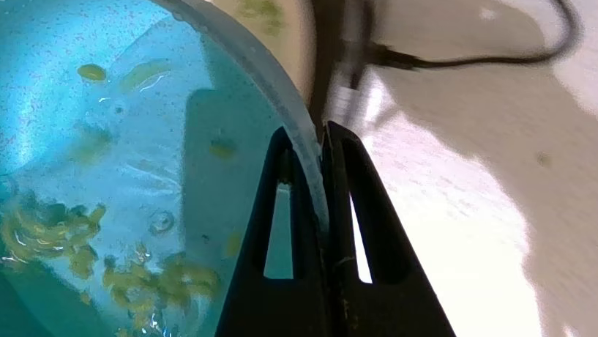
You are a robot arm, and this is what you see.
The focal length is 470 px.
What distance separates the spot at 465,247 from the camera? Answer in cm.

It's about 37.5cm away.

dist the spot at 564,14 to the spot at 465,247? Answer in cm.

About 18.9cm apart.

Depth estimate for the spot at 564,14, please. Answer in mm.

356mm from the camera.

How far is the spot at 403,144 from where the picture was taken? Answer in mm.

Approximately 378mm.

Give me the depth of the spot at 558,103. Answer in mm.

I'd estimate 359mm.

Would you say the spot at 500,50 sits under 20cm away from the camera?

no

